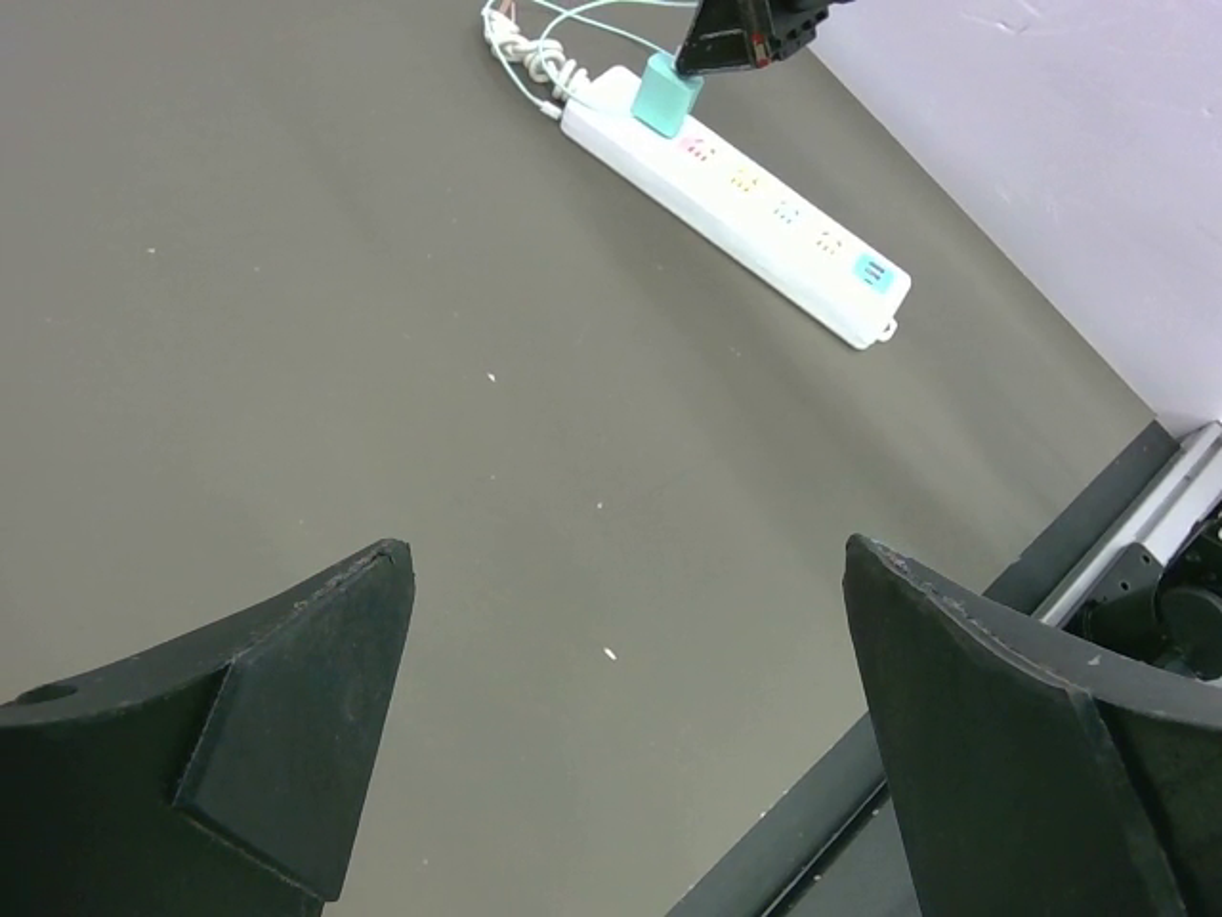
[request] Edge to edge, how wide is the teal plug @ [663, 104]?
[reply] 4.2 cm
